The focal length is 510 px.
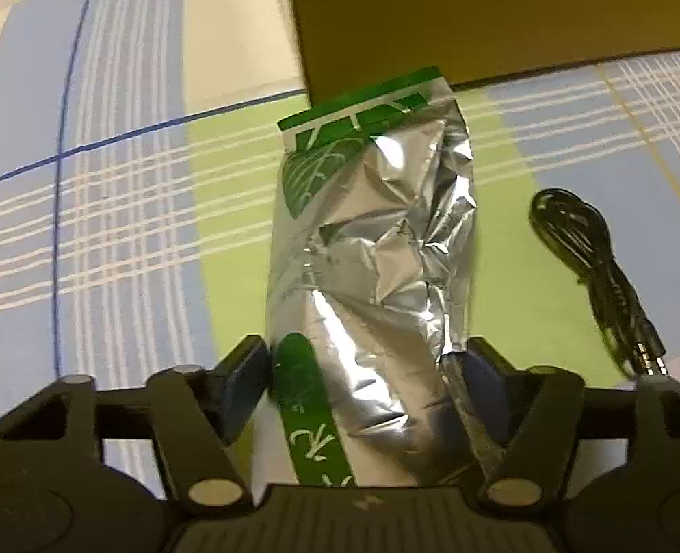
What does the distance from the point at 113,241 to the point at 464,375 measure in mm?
149

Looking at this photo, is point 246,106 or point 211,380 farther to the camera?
point 246,106

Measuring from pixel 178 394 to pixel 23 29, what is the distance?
0.304m

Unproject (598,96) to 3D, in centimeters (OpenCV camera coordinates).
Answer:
(12.4, -8.5, 21.3)

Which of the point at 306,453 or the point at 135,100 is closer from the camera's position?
the point at 306,453

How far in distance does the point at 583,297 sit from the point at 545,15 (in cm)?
11.7

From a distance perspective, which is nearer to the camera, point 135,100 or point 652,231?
point 652,231

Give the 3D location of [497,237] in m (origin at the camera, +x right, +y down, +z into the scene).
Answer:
(0.060, -0.015, 0.190)

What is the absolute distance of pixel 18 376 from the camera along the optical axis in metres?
0.176

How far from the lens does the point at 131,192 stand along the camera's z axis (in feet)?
0.676

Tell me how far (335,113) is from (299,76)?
8.4 centimetres

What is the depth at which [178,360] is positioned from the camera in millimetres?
177

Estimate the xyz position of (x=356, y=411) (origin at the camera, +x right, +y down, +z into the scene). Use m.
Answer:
(0.004, 0.035, 0.128)

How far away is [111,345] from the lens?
18.0 cm

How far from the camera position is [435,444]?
0.125m

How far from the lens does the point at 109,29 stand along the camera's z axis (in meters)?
0.250

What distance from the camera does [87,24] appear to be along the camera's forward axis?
0.254 m

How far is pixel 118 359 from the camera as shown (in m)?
0.178

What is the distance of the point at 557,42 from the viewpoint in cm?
19.9

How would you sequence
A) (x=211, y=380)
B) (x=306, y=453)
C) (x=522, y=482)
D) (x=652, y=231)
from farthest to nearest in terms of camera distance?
(x=652, y=231), (x=306, y=453), (x=211, y=380), (x=522, y=482)

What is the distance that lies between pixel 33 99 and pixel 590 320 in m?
0.292

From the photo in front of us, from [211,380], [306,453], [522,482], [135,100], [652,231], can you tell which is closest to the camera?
[522,482]

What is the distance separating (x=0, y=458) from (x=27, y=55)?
0.929 ft
